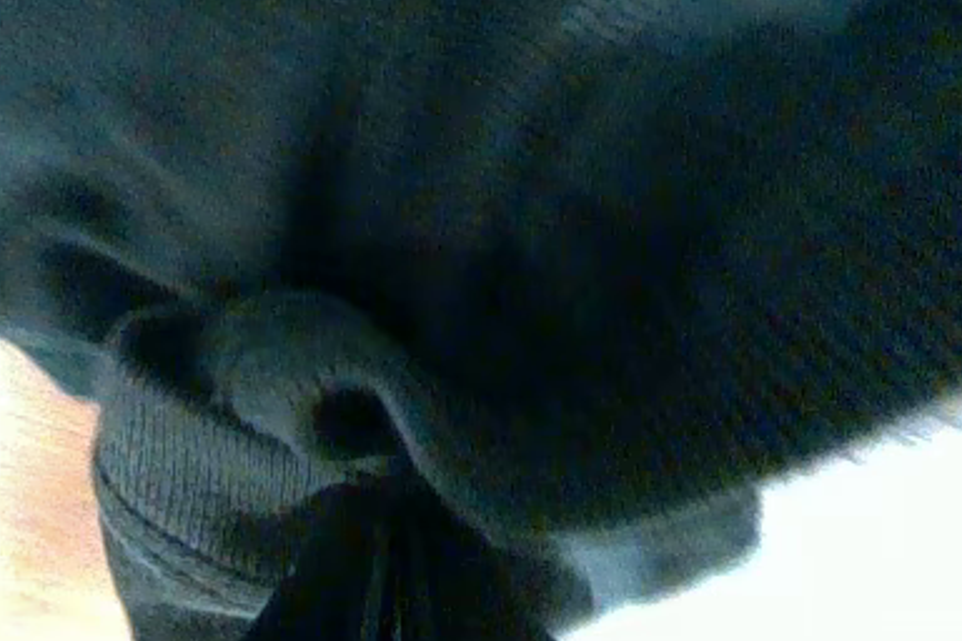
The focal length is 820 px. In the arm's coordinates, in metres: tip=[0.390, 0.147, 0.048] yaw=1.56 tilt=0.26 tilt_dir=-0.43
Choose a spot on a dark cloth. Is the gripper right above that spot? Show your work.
Dark cloth: pixel (642, 63)
Going straight down, the gripper lands at: (430, 207)
Error right in the picture: about 0.031 m
Error up in the picture: about 0.028 m
Picture right, in the arm's axes = (cos(yaw), sin(yaw)) = (cos(1.56), sin(1.56)) = (0.011, 1.000)
Picture up, in the arm's axes = (-sin(yaw), cos(yaw)) = (-1.000, 0.011)
Move = error right * picture right + error up * picture up = 0.031 * (0.011, 1.000) + 0.028 * (-1.000, 0.011) = (-0.028, 0.031) m
Target = tip + move = (0.390, 0.147) + (-0.028, 0.031) = (0.362, 0.178) m
Distance to move = sqrt((-0.028)^2 + 0.031^2) = 0.042 m
Lined up (within 0.02 m)? 0.042 >= 0.02, so no
